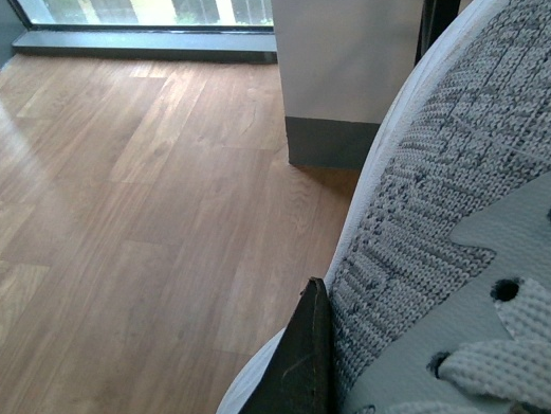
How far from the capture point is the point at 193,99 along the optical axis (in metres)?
1.077

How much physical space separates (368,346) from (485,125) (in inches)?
1.79

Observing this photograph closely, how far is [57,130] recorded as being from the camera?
41.54 inches

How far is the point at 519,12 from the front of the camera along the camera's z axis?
8.7 centimetres

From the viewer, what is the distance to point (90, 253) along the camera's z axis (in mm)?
778

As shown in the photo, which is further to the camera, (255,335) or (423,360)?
(255,335)

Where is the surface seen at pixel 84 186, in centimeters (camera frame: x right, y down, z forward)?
(-40.6, -4.3, 90.7)

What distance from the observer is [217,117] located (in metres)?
1.014

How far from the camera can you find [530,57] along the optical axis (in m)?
0.077

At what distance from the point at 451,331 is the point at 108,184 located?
3.025 feet

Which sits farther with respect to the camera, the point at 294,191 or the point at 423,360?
the point at 294,191

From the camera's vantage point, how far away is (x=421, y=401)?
63mm

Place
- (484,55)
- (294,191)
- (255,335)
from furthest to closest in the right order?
(294,191), (255,335), (484,55)

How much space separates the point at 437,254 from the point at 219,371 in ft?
1.933

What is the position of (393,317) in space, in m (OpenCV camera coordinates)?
(0.020, 0.019, 0.071)

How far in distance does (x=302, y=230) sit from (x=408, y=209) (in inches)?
26.36

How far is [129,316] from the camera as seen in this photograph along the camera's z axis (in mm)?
679

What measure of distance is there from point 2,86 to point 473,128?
4.764 ft

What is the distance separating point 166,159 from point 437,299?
910 millimetres

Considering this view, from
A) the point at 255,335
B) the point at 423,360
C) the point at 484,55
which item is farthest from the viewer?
the point at 255,335

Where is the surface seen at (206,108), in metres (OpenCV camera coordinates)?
(-0.168, -0.242, 1.042)

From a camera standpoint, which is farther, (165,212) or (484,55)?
(165,212)

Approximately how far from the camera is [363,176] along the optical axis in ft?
0.367
